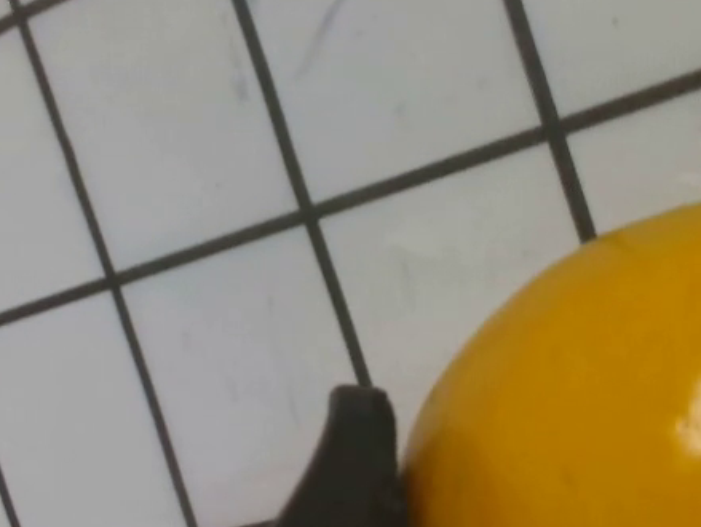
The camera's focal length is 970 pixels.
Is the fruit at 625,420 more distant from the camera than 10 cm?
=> No.
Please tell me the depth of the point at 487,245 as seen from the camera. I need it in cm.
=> Approximately 14.3 cm.
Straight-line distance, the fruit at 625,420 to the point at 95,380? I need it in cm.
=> About 11.2 cm apart.
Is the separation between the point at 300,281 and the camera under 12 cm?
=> No.
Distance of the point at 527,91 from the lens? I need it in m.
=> Maybe 0.137 m.
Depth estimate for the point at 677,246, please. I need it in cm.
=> Maybe 9.2 cm.
